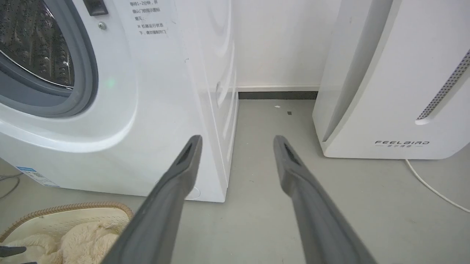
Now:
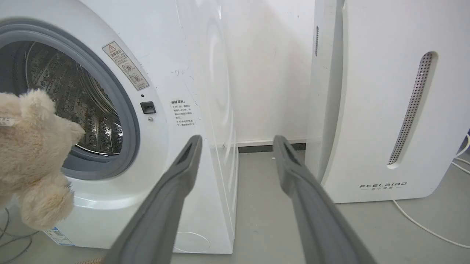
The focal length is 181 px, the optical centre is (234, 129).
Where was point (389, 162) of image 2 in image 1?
[418, 117]
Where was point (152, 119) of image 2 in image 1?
[104, 26]
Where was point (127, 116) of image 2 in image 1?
[69, 22]
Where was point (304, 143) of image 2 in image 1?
[315, 92]
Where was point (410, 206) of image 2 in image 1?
[423, 167]
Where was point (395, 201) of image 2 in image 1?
[408, 160]
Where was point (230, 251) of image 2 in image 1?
[223, 200]
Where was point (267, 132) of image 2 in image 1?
[273, 77]
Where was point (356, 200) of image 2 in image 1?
[365, 157]
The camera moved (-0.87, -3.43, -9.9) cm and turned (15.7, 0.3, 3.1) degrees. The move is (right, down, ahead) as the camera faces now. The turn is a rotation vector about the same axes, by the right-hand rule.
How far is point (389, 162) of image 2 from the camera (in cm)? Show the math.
In image 1: (418, 117)
Lens distortion: too large to triangulate
Estimated depth ≈ 52.0 cm
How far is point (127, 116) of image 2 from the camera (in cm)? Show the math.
In image 1: (69, 22)
Lens distortion: too large to triangulate
Estimated depth ≈ 32.9 cm
